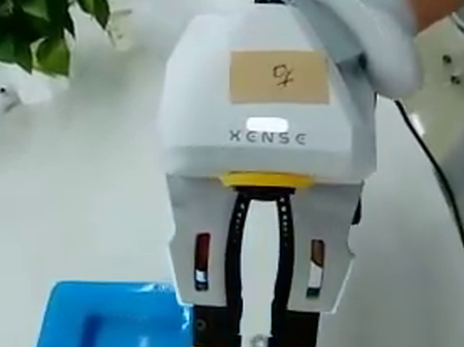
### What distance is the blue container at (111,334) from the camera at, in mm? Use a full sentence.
The distance from the camera to the blue container at (111,334) is 271 millimeters.

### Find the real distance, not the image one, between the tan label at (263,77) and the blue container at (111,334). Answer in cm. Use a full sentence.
A straight line from the tan label at (263,77) to the blue container at (111,334) would be 26.5 centimeters long.

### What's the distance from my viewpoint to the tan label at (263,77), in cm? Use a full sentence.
The distance between the lens and the tan label at (263,77) is 8.7 centimeters.

